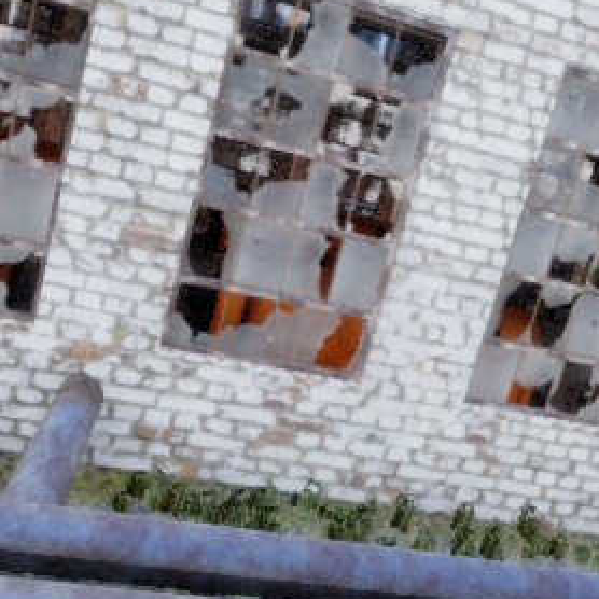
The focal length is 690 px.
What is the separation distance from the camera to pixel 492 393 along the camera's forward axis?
1360 cm

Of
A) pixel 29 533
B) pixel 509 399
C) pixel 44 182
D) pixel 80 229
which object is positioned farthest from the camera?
pixel 44 182

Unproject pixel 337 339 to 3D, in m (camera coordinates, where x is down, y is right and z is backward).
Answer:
(0.70, 0.75, -12.89)

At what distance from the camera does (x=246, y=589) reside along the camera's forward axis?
6.73 m

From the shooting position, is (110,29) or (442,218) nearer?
(110,29)

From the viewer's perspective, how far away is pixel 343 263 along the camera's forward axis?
20709 millimetres

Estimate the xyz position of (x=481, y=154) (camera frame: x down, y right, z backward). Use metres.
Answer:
(-2.04, 2.55, -9.30)

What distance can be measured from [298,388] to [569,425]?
14.3 ft

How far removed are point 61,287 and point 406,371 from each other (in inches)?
192

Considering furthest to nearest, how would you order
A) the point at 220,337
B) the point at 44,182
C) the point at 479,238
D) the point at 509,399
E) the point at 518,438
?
the point at 44,182 > the point at 509,399 > the point at 220,337 > the point at 518,438 > the point at 479,238

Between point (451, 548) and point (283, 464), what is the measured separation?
8.60ft

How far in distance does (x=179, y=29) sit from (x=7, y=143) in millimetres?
15433

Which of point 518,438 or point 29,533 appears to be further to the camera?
point 518,438

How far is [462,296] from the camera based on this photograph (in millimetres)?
9860

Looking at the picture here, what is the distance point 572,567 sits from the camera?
33.5ft

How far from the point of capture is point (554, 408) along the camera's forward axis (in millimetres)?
14372

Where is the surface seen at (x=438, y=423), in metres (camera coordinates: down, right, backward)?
(1.82, 2.12, -10.38)

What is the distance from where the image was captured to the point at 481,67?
897cm

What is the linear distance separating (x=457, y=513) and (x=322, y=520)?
207 cm

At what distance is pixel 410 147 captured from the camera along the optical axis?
89.9ft

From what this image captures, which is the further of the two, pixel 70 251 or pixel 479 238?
pixel 479 238

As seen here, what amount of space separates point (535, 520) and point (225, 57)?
8139mm

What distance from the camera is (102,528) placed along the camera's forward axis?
6.53m
